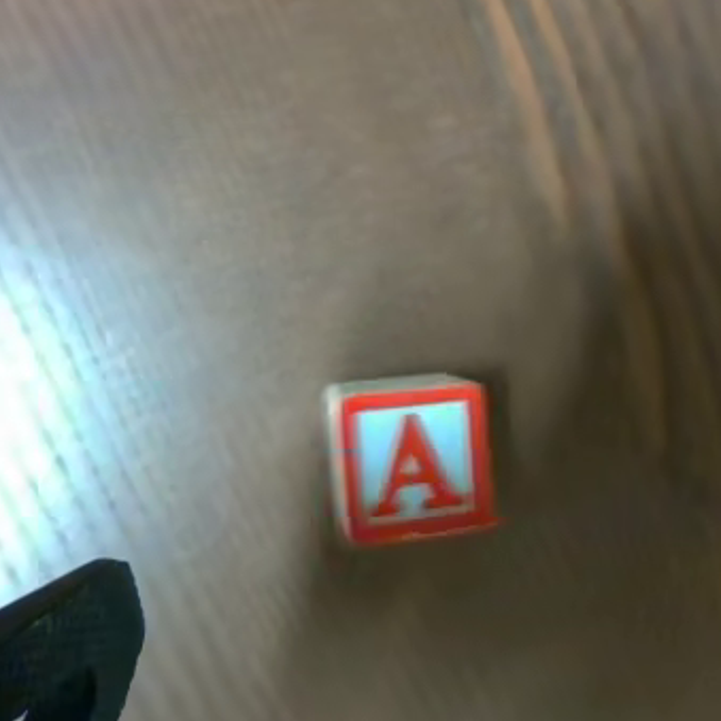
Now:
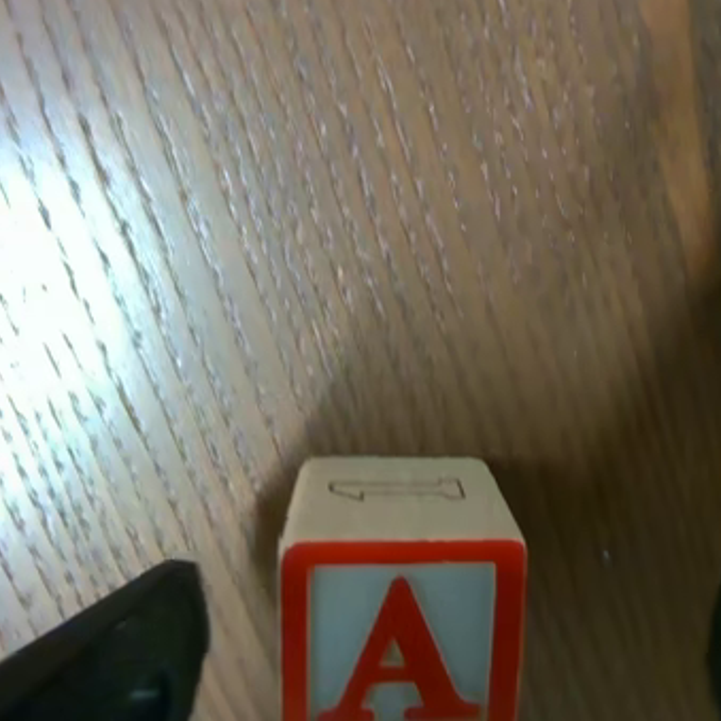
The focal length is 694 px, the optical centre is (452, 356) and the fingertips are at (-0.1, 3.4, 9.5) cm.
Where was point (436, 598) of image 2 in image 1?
[432, 426]
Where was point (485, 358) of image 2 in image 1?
[440, 305]
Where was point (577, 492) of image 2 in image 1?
[508, 391]
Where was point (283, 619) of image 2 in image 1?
[343, 449]
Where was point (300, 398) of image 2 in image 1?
[322, 345]
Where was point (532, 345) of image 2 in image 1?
[470, 294]
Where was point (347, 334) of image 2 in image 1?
[350, 297]
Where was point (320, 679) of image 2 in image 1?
[367, 487]
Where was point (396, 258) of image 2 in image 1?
[376, 245]
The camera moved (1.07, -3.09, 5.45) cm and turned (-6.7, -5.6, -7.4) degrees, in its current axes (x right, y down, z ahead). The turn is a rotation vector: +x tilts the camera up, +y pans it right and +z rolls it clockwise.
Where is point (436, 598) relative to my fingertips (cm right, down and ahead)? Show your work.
Match in image 1: (432, 426)
Lens distortion: small
Corrected for the turn = (432, 426) rotated by (6.7, 5.6, 7.4) degrees = (496, 346)
Parallax in y = 346 - 598 = -252 px
Pixels from centre = 346 - 356 = -10 px
Depth = (focal length × move down - pixels from centre × move ahead) / parallax = (694 × (-3.09) - (-10) × 5.45) / (-252) = (-2144.46 - (-54.5)) / (-252) = -2089.96 / (-252) = 8.3 cm
Right of the camera = (x - centre x) × depth / focal length = (436 - 452) × 8.3 / 694 = -0.2 cm
Down from the camera = (y - centre y) × depth / focal length = (598 - 356) × 8.3 / 694 = 2.9 cm
Offset = (right, down, depth) - fingertips = (-0.2, 2.9, 8.3) - (-0.1, 3.4, 9.5) = (-0.1, -0.5, -1.2) cm
Between the fingers? yes
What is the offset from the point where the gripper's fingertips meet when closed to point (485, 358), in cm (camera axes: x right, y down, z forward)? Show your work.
Match in image 1: (440, 305)
Lens distortion: small
Corrected for the turn = (440, 305) rotated by (6.7, 5.6, 7.4) degrees = (520, 225)
Parallax in y = 225 - 358 = -133 px
Pixels from centre = 225 - 356 = -131 px
Depth = (focal length × move down - pixels from centre × move ahead) / parallax = (694 × (-3.09) - (-131) × 5.45) / (-133) = (-2144.46 - (-713.95)) / (-133) = -1430.51 / (-133) = 10.8 cm
Right of the camera = (x - centre x) × depth / focal length = (485 - 452) × 10.8 / 694 = 0.5 cm
Down from the camera = (y - centre y) × depth / focal length = (358 - 356) × 10.8 / 694 = 0.0 cm
Offset = (right, down, depth) - fingertips = (0.5, 0.0, 10.8) - (-0.1, 3.4, 9.5) = (0.6, -3.4, 1.3) cm
Between the fingers? no
